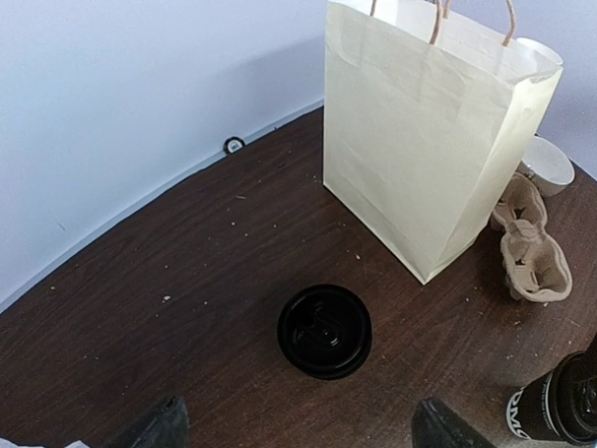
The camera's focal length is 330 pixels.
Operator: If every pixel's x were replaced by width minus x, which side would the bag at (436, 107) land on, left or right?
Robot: left
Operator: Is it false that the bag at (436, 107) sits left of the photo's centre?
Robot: yes
